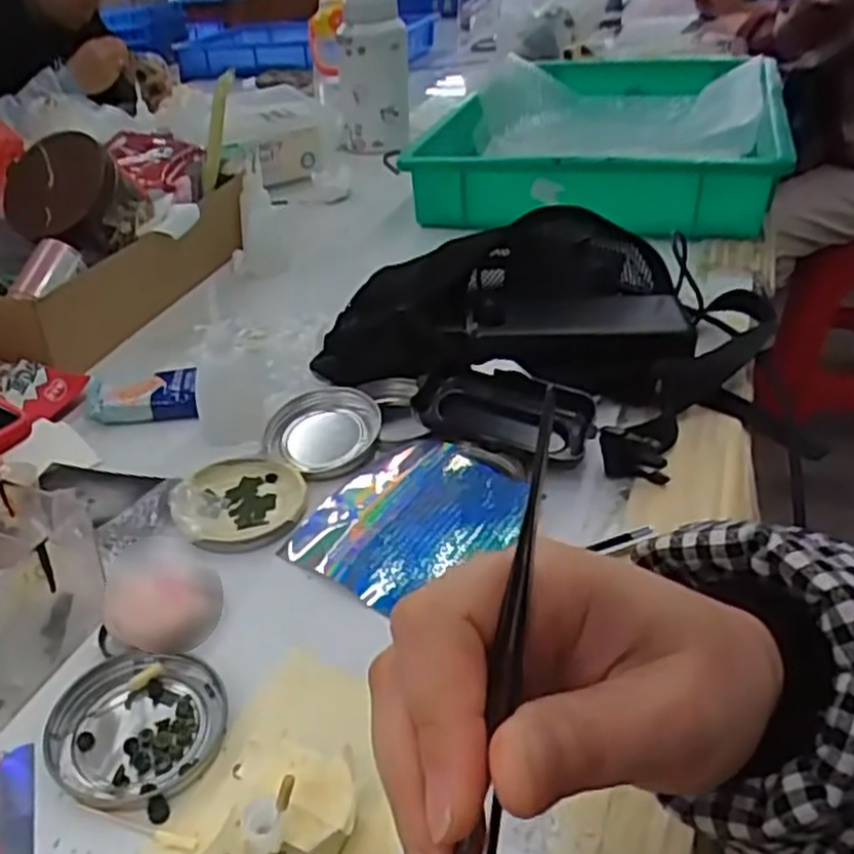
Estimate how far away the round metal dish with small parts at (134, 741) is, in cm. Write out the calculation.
Edge pixels: (43, 733), (225, 733)
Actual size ≈ 8.3 cm
Size in the image = 225 − 43 = 182 px
Focal length ≈ 800 px
Distance = focal length × actual size ÷ size in the image = 800 × 8.3 ÷ 182 = 36.5 cm
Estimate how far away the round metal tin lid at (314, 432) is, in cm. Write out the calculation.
Edge pixels: (264, 432), (380, 432)
Actual size ≈ 7.9 cm
Size in the image = 380 − 264 = 116 px
Distance = focal length × actual size ÷ size in the image = 800 × 7.9 ÷ 116 = 54.5 cm
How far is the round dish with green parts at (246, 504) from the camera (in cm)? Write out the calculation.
Edge pixels: (169, 504), (306, 504)
Actual size ≈ 8.4 cm
Size in the image = 306 − 169 = 137 px
Distance = focal length × actual size ÷ size in the image = 800 × 8.4 ÷ 137 = 49.1 cm
